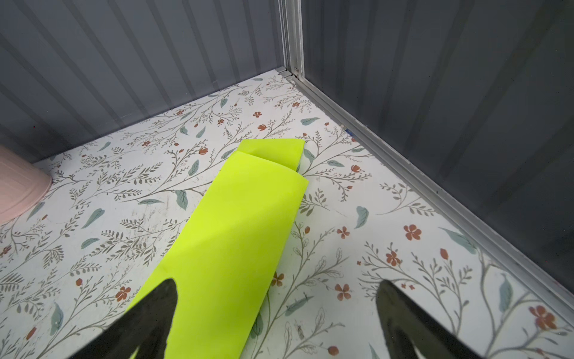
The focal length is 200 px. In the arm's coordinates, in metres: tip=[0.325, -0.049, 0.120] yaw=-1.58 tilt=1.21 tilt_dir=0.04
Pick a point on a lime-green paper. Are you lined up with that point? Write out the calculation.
Lime-green paper: pixel (220, 261)
Spot straight below the gripper: (296, 330)
Gap right in the image: about -0.075 m
Gap up in the image: about 0.053 m
Image right, in the arm's axes = (cos(yaw), sin(yaw)) = (cos(-1.58), sin(-1.58)) = (-0.009, -1.000)
Image up, in the arm's axes = (-sin(yaw), cos(yaw)) = (1.000, -0.009)
Move = gap right * image right + gap up * image up = -0.075 * (-0.009, -1.000) + 0.053 * (1.000, -0.009) = (0.054, 0.075) m
Target = tip + move = (0.325, -0.049) + (0.054, 0.075) = (0.379, 0.026) m
Distance to move = sqrt(0.054^2 + 0.075^2) = 0.092 m
Lined up (within 0.02 m)? 0.092 >= 0.02, so no
